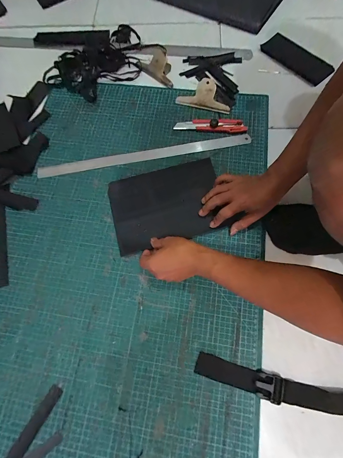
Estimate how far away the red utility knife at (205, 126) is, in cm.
56.0
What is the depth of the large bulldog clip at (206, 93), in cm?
57.6
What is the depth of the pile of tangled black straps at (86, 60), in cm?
64.0
